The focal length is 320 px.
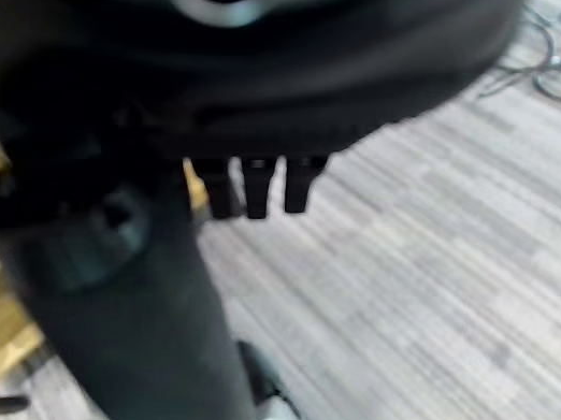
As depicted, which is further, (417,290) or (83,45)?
(417,290)

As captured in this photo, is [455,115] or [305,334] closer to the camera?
[305,334]

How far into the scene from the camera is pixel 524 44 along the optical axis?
713mm

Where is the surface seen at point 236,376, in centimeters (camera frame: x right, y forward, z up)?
(-1.5, 11.0, -5.8)

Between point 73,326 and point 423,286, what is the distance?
0.565 metres

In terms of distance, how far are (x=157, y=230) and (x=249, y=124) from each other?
0.094 ft

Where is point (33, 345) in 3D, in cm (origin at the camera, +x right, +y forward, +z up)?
(-39.8, 48.7, -21.9)

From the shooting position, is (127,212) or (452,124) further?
(452,124)

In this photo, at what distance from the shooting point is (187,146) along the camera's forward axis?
66 mm

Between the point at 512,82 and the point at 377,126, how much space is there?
79.4 cm

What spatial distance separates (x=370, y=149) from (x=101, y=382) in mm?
646

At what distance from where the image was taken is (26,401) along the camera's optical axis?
514mm

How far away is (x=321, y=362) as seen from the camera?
0.508 meters

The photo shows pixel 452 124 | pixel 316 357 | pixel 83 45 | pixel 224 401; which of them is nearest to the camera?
pixel 83 45

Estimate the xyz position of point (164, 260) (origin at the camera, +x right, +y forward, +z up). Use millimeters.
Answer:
(-25, 67, -11)

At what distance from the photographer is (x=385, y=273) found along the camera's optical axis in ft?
1.828

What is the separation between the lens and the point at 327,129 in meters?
0.066

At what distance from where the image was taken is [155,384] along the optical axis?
0.079m

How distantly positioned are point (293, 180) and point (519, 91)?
29.79 inches

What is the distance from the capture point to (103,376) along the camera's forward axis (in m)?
0.073

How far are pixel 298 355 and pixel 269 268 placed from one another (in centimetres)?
15.3

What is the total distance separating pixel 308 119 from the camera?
2.42 inches

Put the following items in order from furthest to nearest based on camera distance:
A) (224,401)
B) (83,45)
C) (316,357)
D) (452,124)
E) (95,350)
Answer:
(452,124), (316,357), (224,401), (95,350), (83,45)
